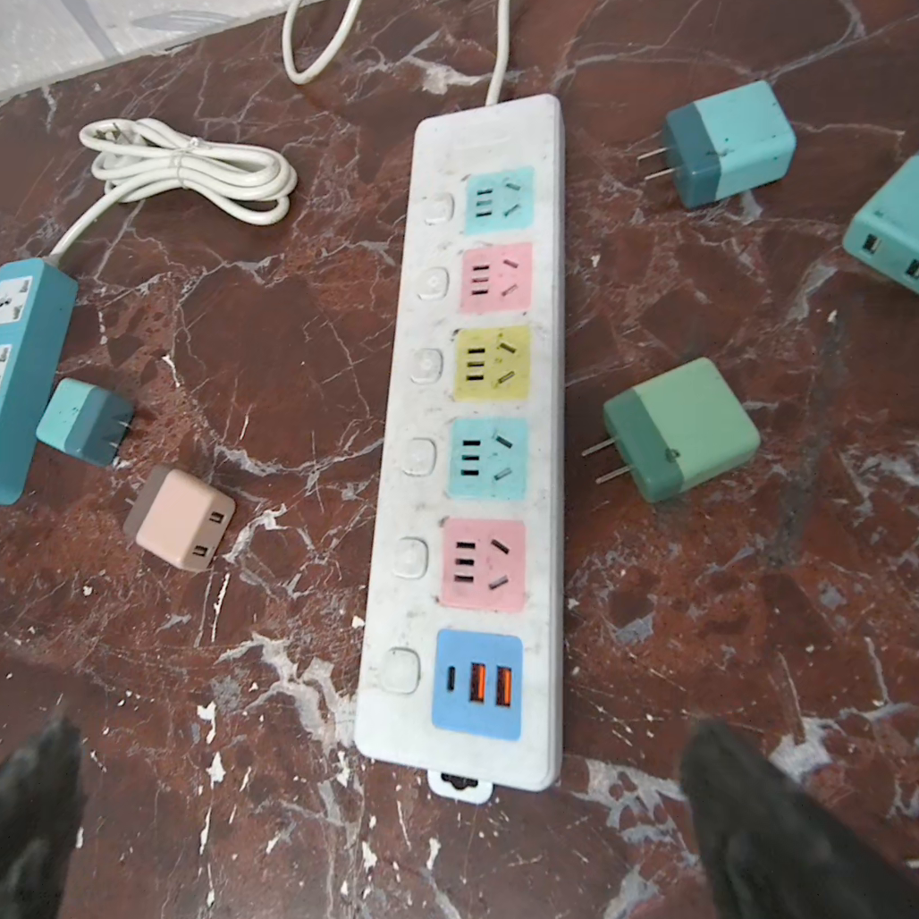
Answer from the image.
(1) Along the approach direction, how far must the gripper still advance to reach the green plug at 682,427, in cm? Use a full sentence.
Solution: Along where the gripper points, the separation between its tips and the green plug at 682,427 is 14.8cm.
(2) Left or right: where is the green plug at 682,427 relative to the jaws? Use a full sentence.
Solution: Horizontally, the green plug at 682,427 is offset from the gripper to the right.
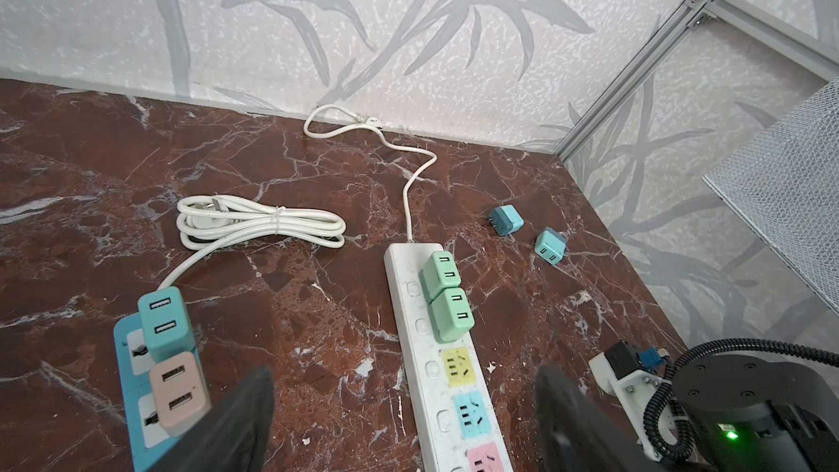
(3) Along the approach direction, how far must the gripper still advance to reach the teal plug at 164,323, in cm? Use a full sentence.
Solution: Along where the gripper points, the separation between its tips and the teal plug at 164,323 is 11.0cm.
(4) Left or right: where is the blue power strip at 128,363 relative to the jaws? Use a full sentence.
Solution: Horizontally, the blue power strip at 128,363 is offset from the gripper to the left.
